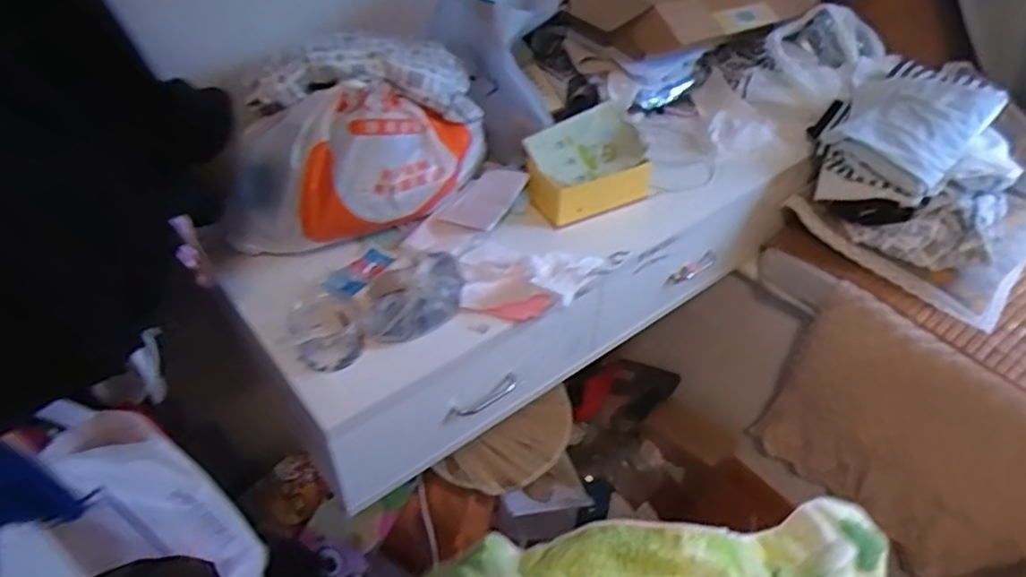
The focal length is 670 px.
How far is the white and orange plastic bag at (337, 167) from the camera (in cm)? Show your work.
Edge pixels: (221, 220), (484, 133)
Actual size ≈ 37.6 cm
Size in pixels = √((484 - 221)² + (220 - 133)²) = 277 px
Distance from the camera = focal length × actual size / size in pixels = 670 × 37.6 / 277 = 90.9 cm
